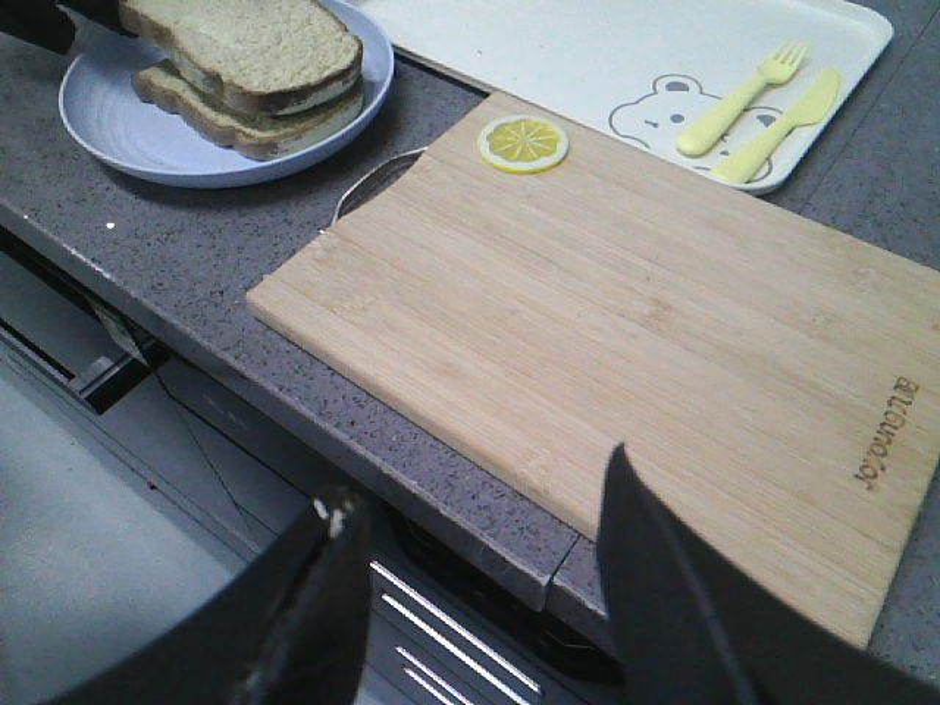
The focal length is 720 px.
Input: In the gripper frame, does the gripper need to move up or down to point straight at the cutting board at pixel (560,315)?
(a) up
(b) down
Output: b
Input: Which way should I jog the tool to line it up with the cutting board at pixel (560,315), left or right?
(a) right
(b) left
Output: a
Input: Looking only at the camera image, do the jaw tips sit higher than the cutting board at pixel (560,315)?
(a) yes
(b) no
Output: b
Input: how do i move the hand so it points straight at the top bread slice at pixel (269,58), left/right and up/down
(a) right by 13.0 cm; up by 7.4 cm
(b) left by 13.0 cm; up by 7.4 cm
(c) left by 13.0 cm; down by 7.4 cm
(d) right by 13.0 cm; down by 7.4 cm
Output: b
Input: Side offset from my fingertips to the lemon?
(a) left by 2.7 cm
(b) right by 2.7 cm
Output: b
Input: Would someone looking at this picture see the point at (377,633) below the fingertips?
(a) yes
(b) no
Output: a
